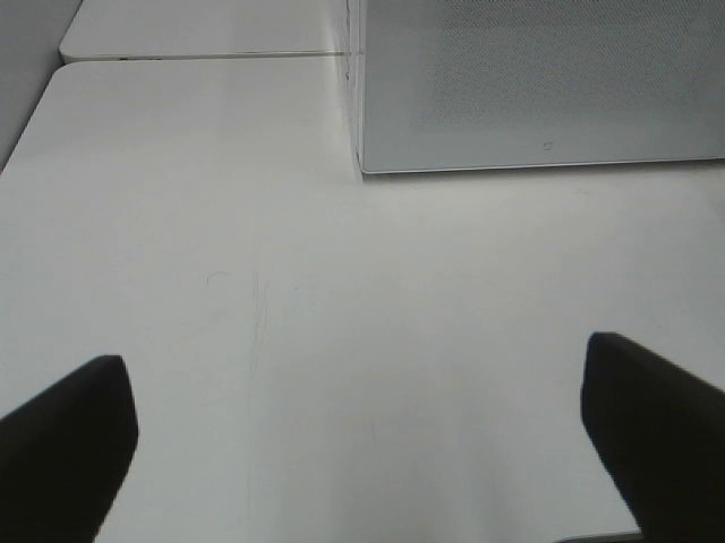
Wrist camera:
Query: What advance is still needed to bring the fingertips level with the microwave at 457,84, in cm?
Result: 39 centimeters
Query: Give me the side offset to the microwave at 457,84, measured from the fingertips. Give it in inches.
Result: right 3 inches
